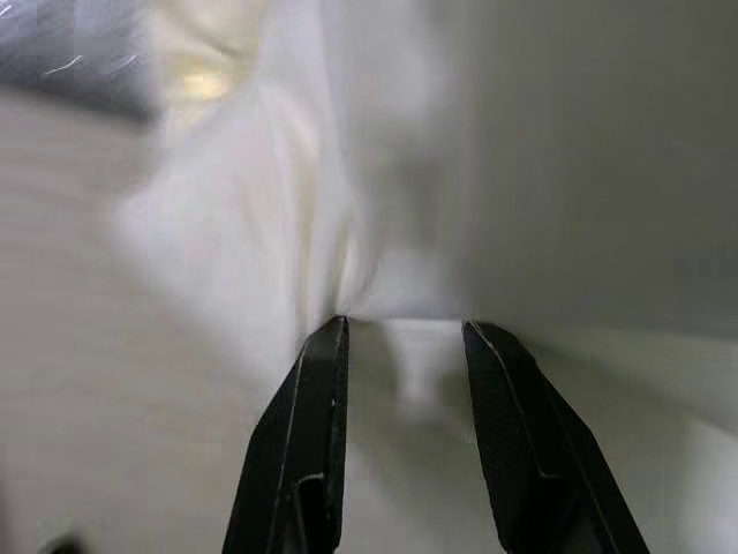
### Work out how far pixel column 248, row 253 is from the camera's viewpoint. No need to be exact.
Roughly 4 inches

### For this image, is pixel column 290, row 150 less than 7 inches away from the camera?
Yep

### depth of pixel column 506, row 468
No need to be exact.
Roughly 3 inches

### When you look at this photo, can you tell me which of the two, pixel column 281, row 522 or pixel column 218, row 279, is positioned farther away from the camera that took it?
Pixel column 218, row 279

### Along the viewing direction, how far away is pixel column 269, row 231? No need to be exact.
Roughly 4 inches

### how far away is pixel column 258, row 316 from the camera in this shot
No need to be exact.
Roughly 4 inches

